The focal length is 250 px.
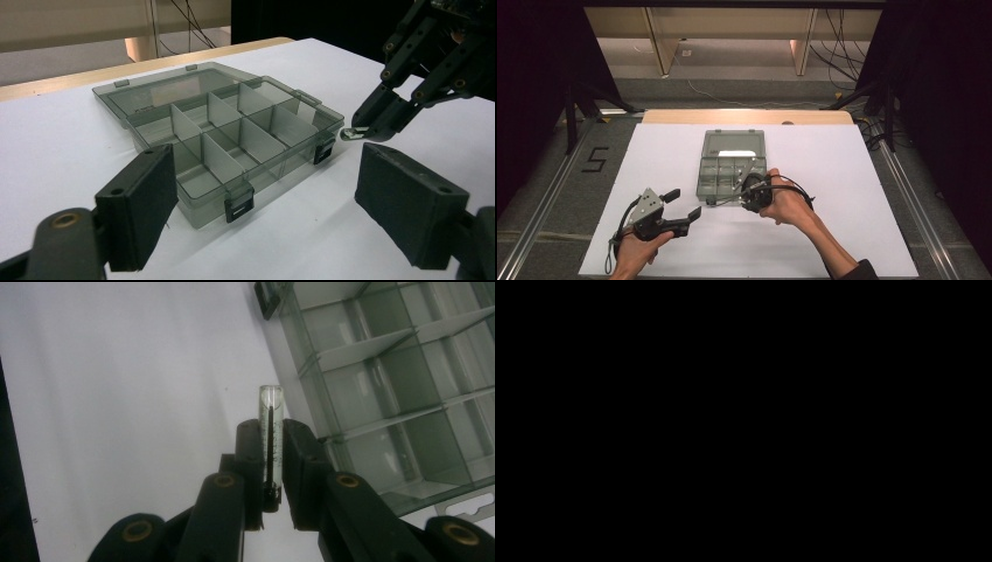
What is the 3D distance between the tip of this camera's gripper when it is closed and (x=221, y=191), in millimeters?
88

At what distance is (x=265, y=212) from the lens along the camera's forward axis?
0.225 metres

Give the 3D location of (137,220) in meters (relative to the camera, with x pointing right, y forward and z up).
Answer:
(-0.030, 0.068, -0.022)

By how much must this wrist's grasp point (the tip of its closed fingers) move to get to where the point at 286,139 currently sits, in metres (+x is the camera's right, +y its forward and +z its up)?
(0.036, 0.180, 0.008)

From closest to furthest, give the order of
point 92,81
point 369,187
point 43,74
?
point 369,187, point 92,81, point 43,74

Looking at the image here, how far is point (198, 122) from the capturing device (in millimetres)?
316

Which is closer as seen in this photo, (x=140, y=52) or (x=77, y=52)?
(x=140, y=52)

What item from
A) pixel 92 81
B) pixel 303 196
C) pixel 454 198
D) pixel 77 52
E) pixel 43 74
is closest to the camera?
pixel 454 198

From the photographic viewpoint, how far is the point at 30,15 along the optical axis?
121.0cm

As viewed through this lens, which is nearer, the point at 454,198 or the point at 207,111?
the point at 454,198

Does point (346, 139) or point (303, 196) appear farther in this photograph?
point (303, 196)

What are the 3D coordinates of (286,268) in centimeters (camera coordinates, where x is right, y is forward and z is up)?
(2.9, 18.7, -9.6)

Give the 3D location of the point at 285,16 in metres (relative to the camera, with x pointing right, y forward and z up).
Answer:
(0.199, 1.321, 0.646)

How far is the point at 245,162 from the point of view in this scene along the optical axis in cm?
27.2

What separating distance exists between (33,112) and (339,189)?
36.9 cm

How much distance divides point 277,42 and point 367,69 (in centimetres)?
25.3

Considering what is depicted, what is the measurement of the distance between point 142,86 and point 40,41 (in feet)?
4.444

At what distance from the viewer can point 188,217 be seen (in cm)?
20.3

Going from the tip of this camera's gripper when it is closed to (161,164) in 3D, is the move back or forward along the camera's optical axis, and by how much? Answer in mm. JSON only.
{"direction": "back", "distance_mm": 28}

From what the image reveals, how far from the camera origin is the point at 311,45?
622 mm

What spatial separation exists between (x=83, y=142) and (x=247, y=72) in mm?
276

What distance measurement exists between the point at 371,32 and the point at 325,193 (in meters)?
0.960

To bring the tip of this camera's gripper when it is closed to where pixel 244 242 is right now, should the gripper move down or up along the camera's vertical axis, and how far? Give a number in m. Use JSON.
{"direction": "down", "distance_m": 0.074}

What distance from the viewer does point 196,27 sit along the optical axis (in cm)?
174.4

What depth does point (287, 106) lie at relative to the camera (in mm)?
307

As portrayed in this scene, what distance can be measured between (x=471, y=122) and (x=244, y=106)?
356 mm

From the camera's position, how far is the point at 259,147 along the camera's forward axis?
260mm
